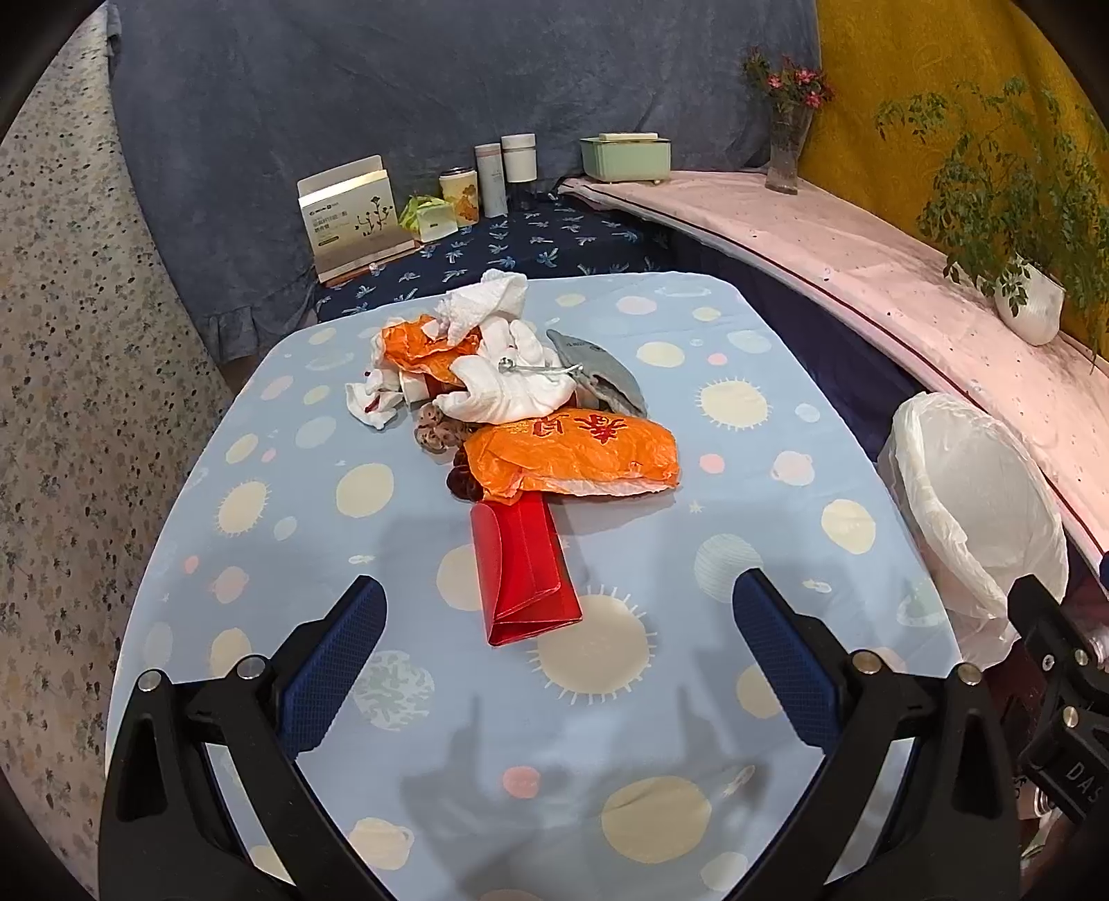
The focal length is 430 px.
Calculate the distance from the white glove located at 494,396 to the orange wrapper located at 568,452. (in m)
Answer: ~0.063 m.
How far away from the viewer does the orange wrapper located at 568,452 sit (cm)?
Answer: ~25.5 cm.
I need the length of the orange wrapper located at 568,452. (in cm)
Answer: ~14.0 cm.
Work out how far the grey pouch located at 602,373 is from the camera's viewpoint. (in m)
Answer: ~0.305 m.
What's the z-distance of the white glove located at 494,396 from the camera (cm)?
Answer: ~27.5 cm.
